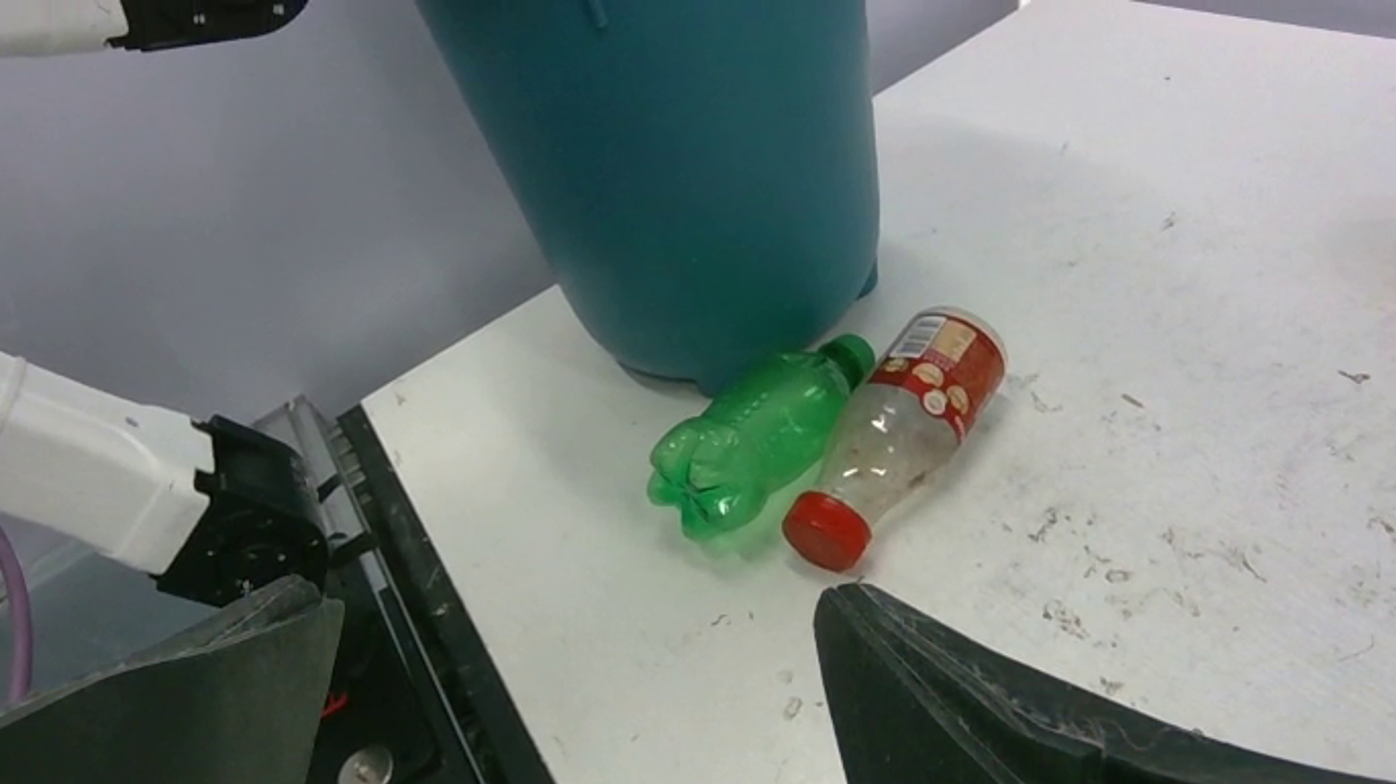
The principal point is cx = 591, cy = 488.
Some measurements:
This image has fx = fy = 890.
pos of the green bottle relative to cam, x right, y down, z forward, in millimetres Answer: (73, -19, 436)
